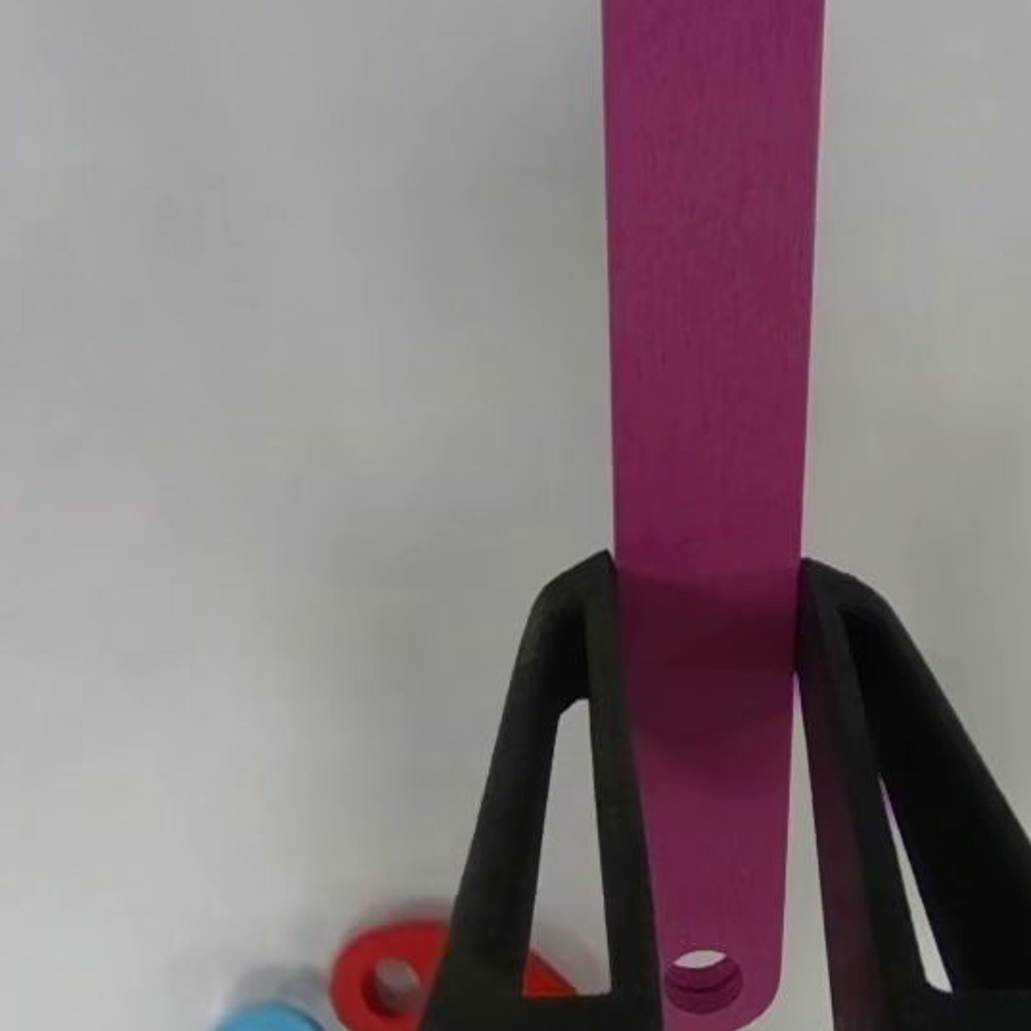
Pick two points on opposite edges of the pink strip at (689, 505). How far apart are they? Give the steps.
True size ≈ 1.8 cm
Edges: (616, 505), (801, 505)
Apparent size = 801 - 616 = 185 px
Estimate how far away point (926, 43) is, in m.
0.21
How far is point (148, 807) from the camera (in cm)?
21.4
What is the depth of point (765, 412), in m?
0.12
